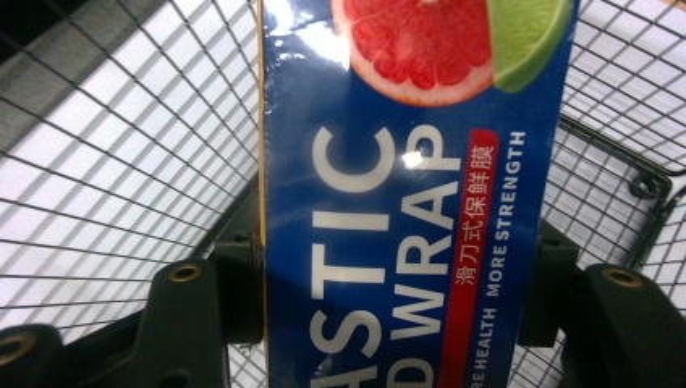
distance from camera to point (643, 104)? 20.2cm, roughly.
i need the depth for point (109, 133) The camera is 22.2cm from point (109, 133).
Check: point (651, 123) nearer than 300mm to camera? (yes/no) yes
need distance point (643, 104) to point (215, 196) My estimate is 25.7cm.
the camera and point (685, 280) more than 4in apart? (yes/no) yes
